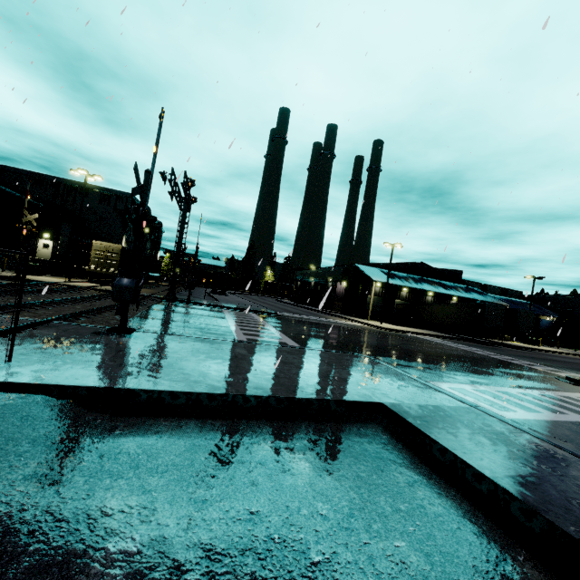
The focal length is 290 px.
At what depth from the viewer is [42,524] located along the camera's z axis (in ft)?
8.18

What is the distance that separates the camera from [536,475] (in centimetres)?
412

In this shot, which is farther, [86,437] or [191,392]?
[191,392]

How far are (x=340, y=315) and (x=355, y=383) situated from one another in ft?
108

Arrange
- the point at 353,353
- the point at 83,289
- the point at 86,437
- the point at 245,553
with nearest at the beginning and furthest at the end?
the point at 245,553, the point at 86,437, the point at 353,353, the point at 83,289

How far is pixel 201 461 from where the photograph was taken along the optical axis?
3990 mm

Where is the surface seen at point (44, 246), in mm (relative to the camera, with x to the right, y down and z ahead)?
(-31567, -5660, 37344)

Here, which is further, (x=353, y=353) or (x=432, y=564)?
(x=353, y=353)

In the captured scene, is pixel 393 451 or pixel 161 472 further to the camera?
pixel 393 451

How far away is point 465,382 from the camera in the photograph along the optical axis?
1078 centimetres

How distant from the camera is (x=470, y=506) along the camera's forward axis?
13.0ft

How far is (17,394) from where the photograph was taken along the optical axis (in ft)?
14.6

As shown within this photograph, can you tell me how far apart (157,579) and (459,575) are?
9.24ft

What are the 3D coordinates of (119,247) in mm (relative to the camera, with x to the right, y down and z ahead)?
(-17037, -4203, 28922)

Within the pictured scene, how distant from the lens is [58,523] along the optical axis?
8.37 ft

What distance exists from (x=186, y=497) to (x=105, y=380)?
2834 millimetres

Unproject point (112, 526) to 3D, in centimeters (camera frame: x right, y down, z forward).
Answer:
(-165, 221, 271)

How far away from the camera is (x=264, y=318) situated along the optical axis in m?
22.8

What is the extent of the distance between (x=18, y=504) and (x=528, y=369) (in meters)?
22.5

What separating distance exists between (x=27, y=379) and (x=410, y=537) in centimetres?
587

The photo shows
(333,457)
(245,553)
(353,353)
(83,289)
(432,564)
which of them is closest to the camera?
(245,553)

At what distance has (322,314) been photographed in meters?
40.1

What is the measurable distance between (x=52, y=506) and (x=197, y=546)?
1398 millimetres
